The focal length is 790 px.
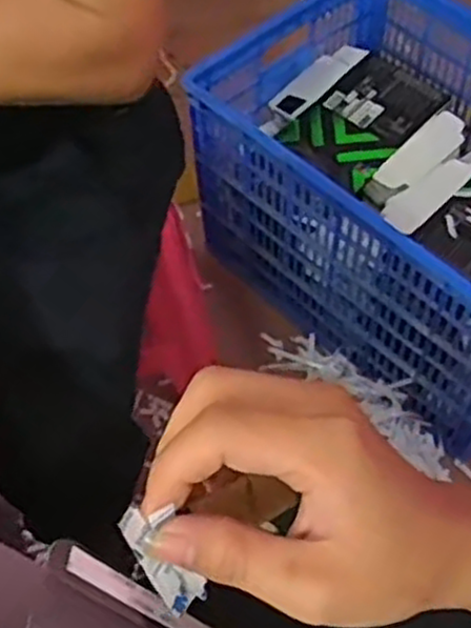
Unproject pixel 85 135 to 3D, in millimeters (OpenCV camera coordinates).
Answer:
(-152, -184, 822)

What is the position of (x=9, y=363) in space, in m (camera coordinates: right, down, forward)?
(-0.215, 0.047, 0.772)

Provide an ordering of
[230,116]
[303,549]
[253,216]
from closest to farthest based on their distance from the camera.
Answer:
[303,549] → [230,116] → [253,216]

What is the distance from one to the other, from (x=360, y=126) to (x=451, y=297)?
1.461 feet

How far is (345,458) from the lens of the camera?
276mm

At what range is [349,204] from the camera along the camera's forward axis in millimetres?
1100

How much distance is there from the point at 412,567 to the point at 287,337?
1.175m

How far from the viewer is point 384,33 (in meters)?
1.485

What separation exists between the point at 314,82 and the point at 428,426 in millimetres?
643

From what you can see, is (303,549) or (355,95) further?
(355,95)

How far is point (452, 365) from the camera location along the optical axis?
46.45 inches

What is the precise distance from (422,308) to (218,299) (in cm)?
46.5

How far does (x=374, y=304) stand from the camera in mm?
1243

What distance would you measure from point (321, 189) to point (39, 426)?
57.4 centimetres

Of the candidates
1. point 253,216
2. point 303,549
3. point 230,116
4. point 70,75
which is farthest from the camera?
point 253,216

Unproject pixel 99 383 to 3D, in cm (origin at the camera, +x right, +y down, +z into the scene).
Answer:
(-12.9, 6.6, 76.4)

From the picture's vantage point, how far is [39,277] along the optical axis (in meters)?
0.741

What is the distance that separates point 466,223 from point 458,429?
1.095ft

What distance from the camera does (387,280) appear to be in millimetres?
1174

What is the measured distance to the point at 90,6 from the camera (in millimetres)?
587

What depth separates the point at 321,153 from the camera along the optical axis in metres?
1.351

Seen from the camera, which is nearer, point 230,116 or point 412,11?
point 230,116
